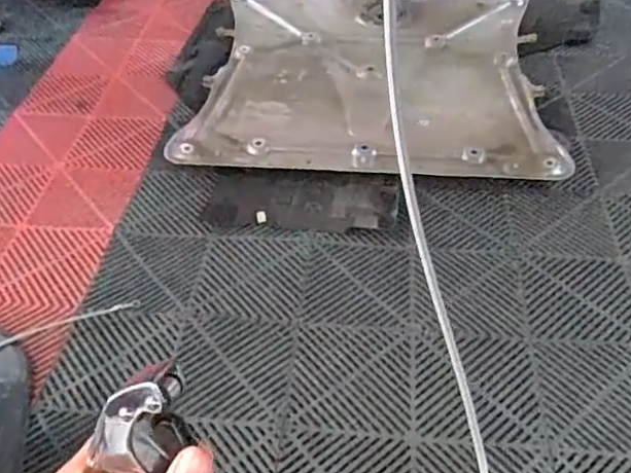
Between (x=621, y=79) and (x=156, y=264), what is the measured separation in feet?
3.759

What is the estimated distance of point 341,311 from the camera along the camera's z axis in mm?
1108

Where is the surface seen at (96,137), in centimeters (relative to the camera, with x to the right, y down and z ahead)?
(-51.1, -23.2, 147.7)

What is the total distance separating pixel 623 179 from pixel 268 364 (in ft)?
2.728

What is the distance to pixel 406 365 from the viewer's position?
1.022m

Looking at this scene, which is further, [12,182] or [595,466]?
[12,182]

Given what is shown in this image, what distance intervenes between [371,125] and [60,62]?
91.9 cm

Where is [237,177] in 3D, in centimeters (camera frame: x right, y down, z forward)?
(-16.4, -12.4, 132.4)

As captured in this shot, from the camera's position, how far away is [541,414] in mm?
960

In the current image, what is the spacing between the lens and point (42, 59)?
1.754 metres

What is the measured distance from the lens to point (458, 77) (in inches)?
59.47

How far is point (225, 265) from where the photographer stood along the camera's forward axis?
1.184 meters

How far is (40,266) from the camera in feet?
3.976

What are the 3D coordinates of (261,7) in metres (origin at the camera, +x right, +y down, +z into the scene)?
(-0.147, -0.628, 1.730)

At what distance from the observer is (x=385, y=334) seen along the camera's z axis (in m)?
1.065

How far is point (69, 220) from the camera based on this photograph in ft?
4.235

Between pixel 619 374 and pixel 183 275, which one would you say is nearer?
pixel 619 374

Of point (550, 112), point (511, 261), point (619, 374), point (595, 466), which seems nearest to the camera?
point (595, 466)

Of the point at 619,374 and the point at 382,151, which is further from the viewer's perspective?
the point at 382,151

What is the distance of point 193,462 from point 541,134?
1239 millimetres

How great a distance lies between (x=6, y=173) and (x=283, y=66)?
0.690 metres

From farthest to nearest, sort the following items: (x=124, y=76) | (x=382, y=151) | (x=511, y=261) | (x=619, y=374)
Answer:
(x=124, y=76)
(x=382, y=151)
(x=511, y=261)
(x=619, y=374)

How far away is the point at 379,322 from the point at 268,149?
46.9cm
